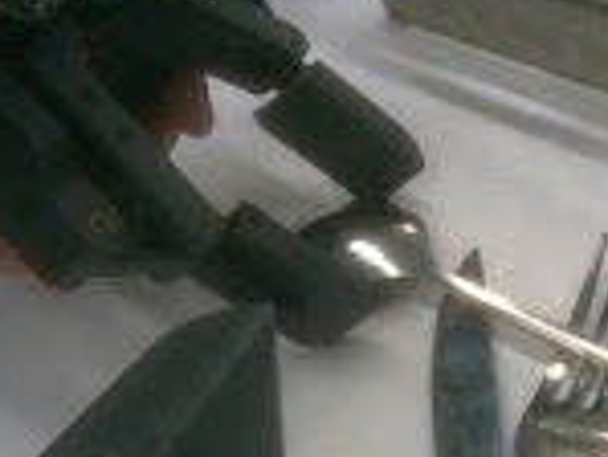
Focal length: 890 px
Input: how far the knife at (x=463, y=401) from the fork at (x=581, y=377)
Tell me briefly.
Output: 27 mm
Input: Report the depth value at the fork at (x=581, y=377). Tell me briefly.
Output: About 189 mm from the camera.
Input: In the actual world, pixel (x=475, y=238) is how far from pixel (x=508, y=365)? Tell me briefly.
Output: About 45 mm.
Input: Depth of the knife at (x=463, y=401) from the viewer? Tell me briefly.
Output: Around 194 mm.
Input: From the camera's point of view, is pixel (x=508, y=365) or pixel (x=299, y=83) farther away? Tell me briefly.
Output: It would be pixel (x=299, y=83).
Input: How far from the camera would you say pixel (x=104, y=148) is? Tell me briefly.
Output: The camera is 188 mm from pixel (x=104, y=148).
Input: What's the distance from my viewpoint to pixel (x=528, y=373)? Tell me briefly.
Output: Close to 197 mm.
